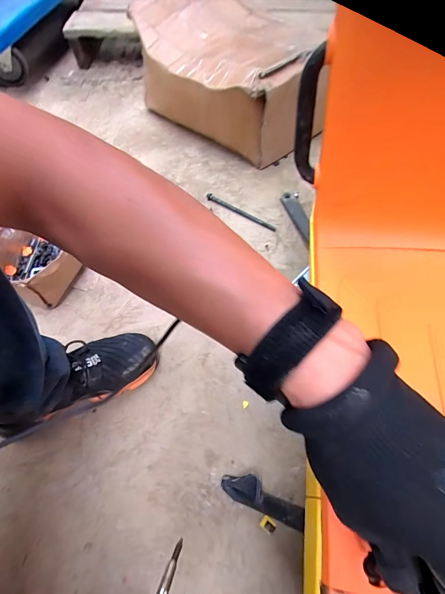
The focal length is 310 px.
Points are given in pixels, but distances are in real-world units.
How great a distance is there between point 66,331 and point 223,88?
1.916 feet

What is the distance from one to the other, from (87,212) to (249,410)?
0.44 metres

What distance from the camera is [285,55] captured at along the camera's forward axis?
638mm

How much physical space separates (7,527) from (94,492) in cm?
12.5

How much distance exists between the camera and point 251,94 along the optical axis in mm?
624

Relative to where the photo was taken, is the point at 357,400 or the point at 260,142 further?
the point at 260,142

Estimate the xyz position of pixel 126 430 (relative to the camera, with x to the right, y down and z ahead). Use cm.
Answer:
(-15.7, 21.9, 50.6)

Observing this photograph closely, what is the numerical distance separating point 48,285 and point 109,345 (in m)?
0.18

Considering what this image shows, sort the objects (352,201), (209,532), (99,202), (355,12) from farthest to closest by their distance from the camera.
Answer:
1. (209,532)
2. (352,201)
3. (355,12)
4. (99,202)

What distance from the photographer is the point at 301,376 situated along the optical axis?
0.14 metres

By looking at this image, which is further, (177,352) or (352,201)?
(177,352)

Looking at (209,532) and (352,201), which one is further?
(209,532)

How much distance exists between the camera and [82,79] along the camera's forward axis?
1023 mm

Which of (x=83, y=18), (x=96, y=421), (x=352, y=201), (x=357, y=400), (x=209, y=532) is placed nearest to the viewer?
(x=357, y=400)

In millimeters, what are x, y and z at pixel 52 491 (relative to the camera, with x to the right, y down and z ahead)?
(-255, 291, 466)

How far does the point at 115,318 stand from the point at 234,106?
1.752 feet

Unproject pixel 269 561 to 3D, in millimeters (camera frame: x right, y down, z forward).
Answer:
(65, 363, 424)

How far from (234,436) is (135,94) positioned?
39.71 inches

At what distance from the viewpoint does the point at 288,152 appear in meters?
0.81

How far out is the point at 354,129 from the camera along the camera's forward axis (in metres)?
0.35

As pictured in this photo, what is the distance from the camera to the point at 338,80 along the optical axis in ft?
0.92

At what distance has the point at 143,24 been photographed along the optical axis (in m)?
0.73

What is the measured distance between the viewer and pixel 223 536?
1.434 feet
